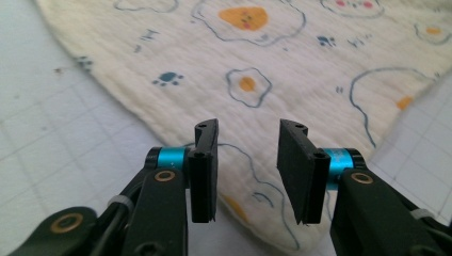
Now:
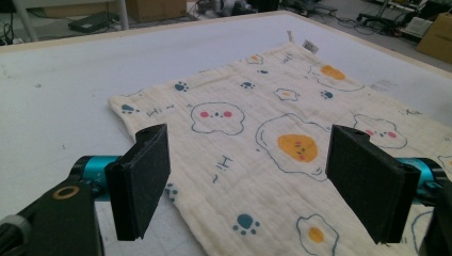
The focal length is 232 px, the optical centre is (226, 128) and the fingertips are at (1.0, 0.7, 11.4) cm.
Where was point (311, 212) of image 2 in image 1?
[247, 67]
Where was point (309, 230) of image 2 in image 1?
[241, 80]
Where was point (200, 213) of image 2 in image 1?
[118, 76]
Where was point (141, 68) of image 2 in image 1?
out of view
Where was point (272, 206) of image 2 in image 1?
[201, 64]
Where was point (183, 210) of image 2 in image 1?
[100, 76]
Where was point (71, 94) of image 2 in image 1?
out of view
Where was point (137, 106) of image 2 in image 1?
out of view
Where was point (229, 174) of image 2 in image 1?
[154, 44]
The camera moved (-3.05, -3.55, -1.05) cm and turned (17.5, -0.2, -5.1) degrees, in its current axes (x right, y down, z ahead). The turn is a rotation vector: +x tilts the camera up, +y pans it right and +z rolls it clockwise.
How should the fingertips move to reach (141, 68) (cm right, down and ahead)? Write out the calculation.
In image 1: out of view, so can't triangulate
Estimated depth ~ 28.4 cm
Right of the camera = (x - centre x) * depth / focal length = (141 - 226) * 28.4 / 232 = -10.4 cm
Down from the camera = (y - centre y) * depth / focal length = (68 - 128) * 28.4 / 232 = -7.3 cm
Offset = (right, down, depth) - fingertips = (-10.4, -7.3, 28.4) - (1.0, 0.7, 11.4) = (-11.4, -8.0, 17.0) cm
Would the fingertips close on that exact spot? no
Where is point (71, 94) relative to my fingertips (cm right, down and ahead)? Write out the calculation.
In image 1: out of view, so can't triangulate
Estimated depth ~ 23.1 cm
Right of the camera = (x - centre x) * depth / focal length = (71 - 226) * 23.1 / 232 = -15.4 cm
Down from the camera = (y - centre y) * depth / focal length = (94 - 128) * 23.1 / 232 = -3.4 cm
Offset = (right, down, depth) - fingertips = (-15.4, -3.4, 23.1) - (1.0, 0.7, 11.4) = (-16.4, -4.1, 11.7) cm
Would the fingertips close on that exact spot? no
